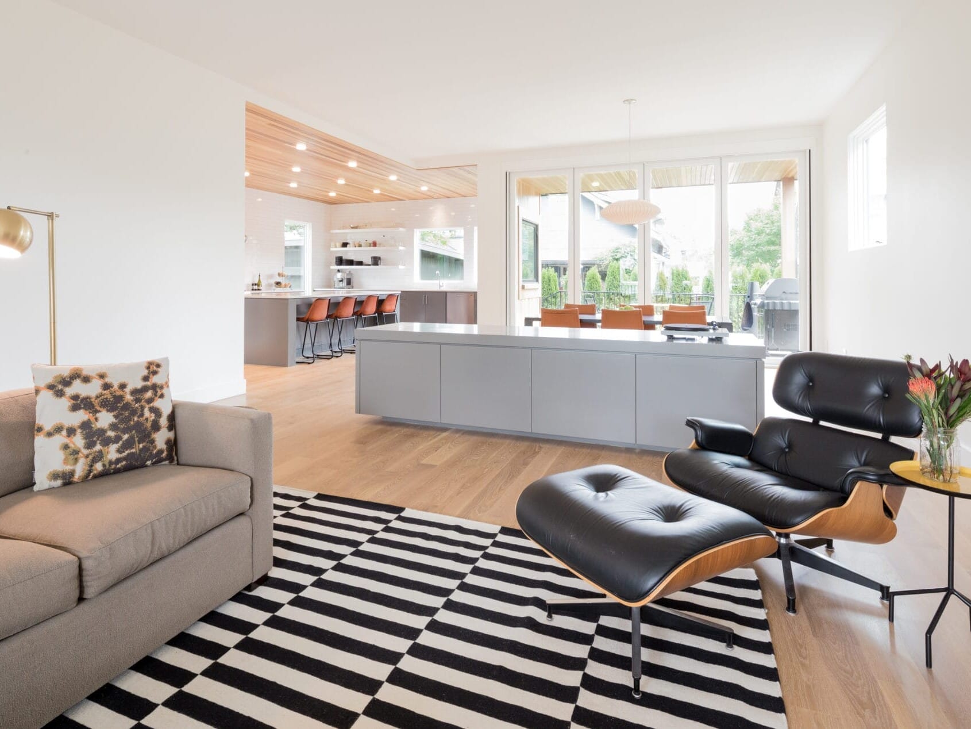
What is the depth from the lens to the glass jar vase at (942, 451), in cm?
164.3
